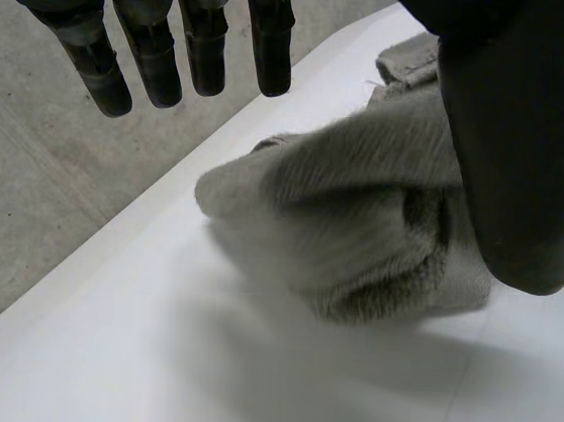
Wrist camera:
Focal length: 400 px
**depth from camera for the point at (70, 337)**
About 351 mm

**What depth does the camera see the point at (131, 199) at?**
About 602 mm

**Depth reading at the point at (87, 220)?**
About 562 mm

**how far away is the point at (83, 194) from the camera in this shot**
About 559 mm

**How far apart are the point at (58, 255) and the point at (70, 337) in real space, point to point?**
About 226 mm

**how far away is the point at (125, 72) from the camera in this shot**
About 597 mm

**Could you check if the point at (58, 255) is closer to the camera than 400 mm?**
No

